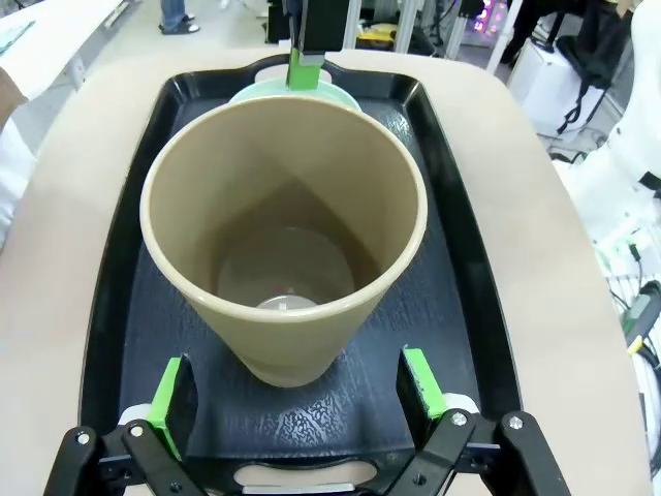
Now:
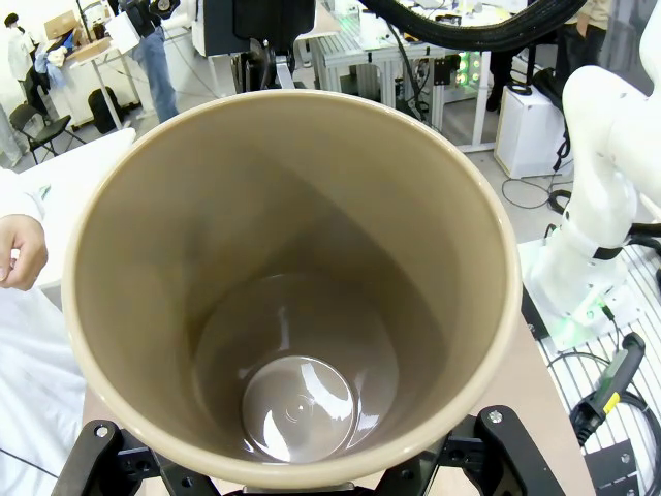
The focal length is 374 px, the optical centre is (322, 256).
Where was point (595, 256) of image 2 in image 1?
[641, 181]
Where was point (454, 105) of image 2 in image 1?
[468, 48]
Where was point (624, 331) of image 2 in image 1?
[644, 279]
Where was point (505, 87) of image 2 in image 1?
[528, 39]
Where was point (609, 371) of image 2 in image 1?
[632, 313]
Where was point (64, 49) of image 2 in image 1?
out of view
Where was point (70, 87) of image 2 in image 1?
out of view
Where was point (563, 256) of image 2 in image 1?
[604, 175]
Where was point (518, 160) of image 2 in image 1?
[525, 111]
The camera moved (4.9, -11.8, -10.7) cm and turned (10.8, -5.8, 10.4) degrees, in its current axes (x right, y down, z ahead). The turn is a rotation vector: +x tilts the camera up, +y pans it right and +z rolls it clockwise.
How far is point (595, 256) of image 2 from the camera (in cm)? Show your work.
In image 1: (641, 181)
Lens distortion: too large to triangulate
Depth by eye ≈ 46.0 cm
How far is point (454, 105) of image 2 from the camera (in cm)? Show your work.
In image 1: (468, 48)
Lens distortion: too large to triangulate
Depth by eye ≈ 254.8 cm
